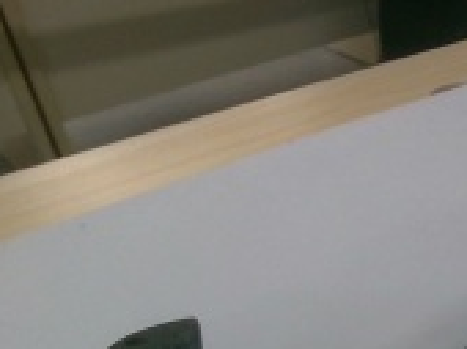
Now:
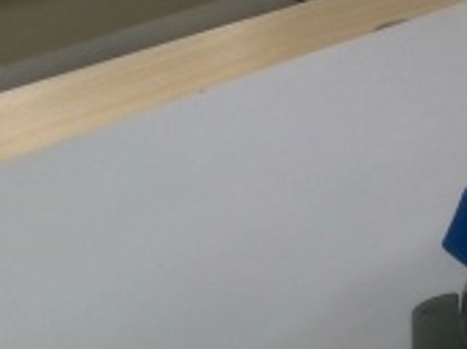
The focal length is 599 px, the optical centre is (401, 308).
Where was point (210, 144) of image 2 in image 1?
[285, 189]
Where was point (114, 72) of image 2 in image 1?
[202, 128]
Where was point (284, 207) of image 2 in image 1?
[344, 242]
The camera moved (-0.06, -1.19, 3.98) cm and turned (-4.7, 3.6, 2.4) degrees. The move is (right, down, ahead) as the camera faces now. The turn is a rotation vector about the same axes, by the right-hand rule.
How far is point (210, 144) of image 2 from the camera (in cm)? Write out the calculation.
Match in image 1: (285, 189)
Lens distortion: small
Corrected for the turn = (285, 189) rotated by (4.7, -3.6, -2.4) degrees = (237, 141)
Parallax in x = 237 − 210 = 27 px
Pixels from centre = 237 − 401 = -164 px
Depth = (focal length × move right − pixels from centre × move ahead) ÷ parallax = (599 × (-0.06) − (-164) × 3.98) ÷ 27 = (-35.94 − (-652.72)) ÷ 27 = 616.78 ÷ 27 = 22.8 cm
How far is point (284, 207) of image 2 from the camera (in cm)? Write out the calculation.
Match in image 1: (344, 242)
Lens distortion: small
Corrected for the turn = (344, 242) rotated by (4.7, -3.6, -2.4) degrees = (301, 194)
Parallax in x = 301 − 284 = 17 px
Pixels from centre = 301 − 401 = -100 px
Depth = (focal length × move right − pixels from centre × move ahead) ÷ parallax = (599 × (-0.06) − (-100) × 3.98) ÷ 17 = (-35.94 − (-398)) ÷ 17 = 362.06 ÷ 17 = 21.3 cm
